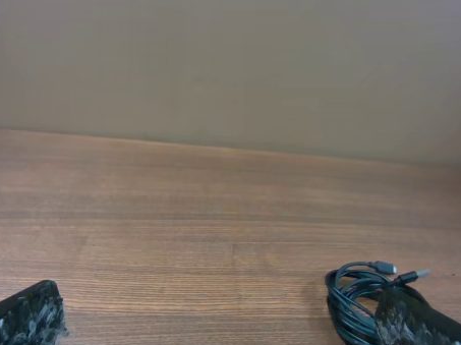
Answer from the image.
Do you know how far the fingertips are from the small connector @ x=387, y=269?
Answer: It measures 343 millimetres.
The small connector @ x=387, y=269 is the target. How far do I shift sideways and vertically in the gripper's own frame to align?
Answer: It's 187 millimetres to the right and 180 millimetres down.
